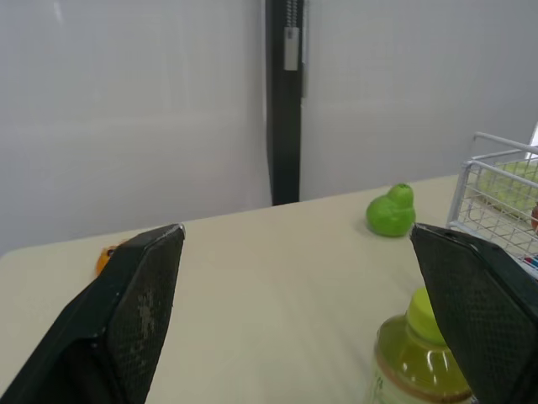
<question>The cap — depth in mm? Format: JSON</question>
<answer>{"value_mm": 196}</answer>
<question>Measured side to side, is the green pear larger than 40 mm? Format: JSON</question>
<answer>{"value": true}</answer>
